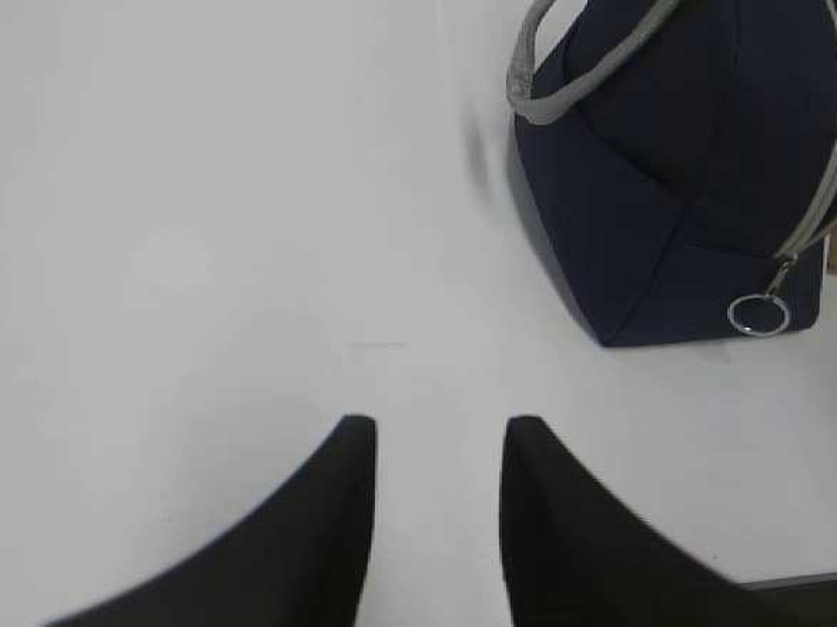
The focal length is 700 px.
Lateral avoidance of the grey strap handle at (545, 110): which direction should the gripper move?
Left.
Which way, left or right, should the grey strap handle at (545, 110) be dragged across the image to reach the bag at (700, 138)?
Right.
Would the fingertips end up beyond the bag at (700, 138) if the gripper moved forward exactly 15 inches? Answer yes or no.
Yes.
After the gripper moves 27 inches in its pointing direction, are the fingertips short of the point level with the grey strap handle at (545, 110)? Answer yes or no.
No.
